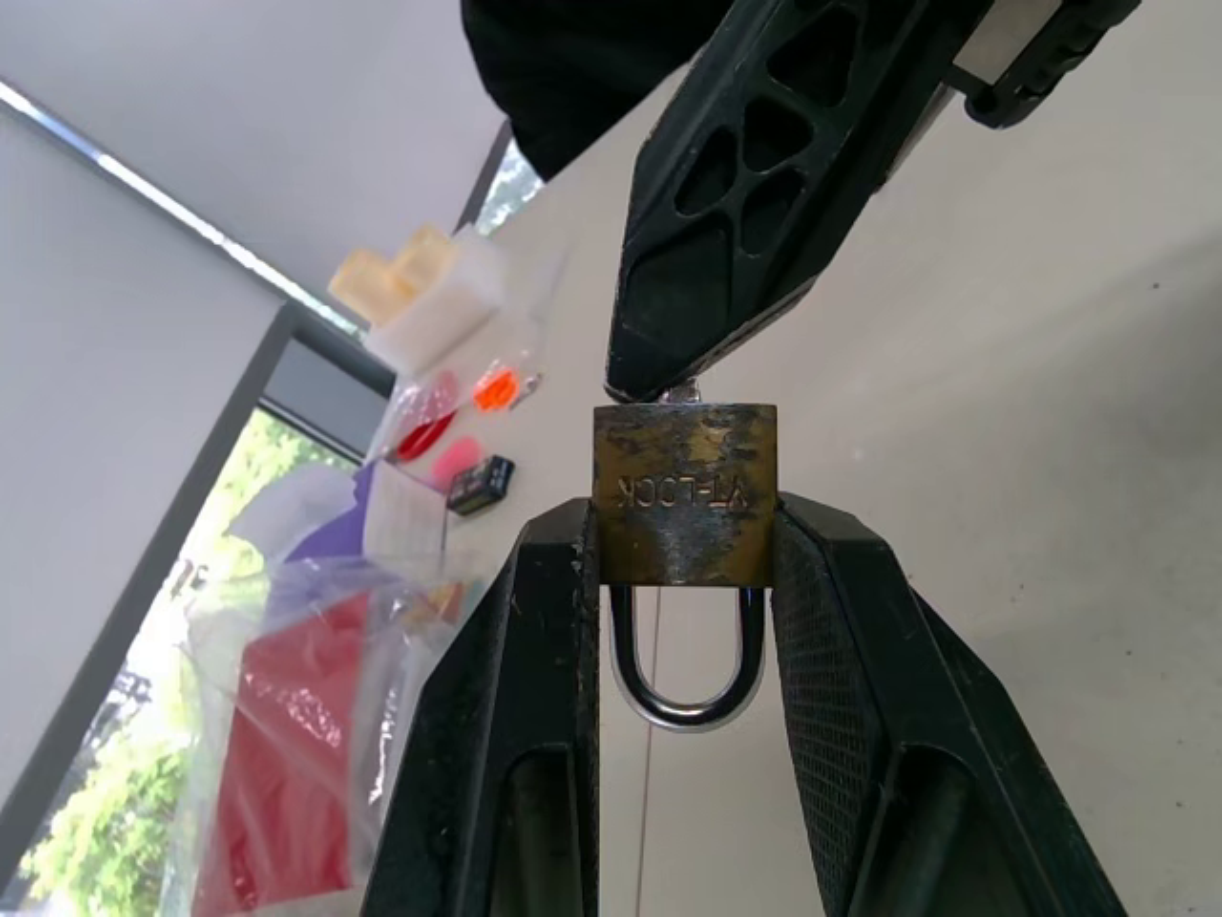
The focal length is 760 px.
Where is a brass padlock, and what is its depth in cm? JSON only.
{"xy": [684, 472], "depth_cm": 9.9}
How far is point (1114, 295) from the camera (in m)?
0.23
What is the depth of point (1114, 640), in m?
0.18
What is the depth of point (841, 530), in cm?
8.2
